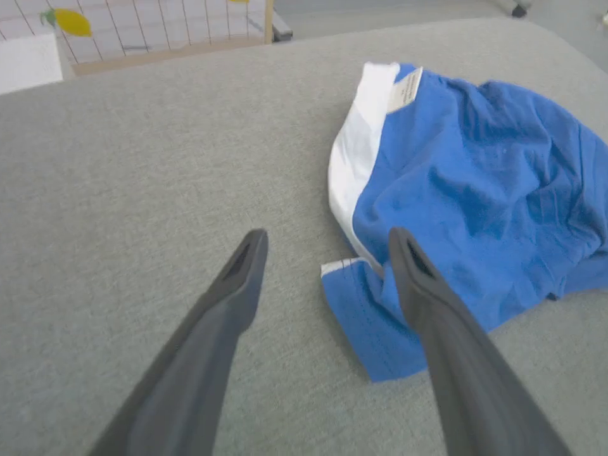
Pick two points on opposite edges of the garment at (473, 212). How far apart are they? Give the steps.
True size: about 17.1 cm
Edges: (416, 67), (514, 316)
Apparent size = sqrt((514 - 416)^2 + (316 - 67)^2) = 268 px
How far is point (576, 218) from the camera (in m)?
0.196
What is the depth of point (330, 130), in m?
0.258
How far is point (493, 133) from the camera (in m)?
0.213
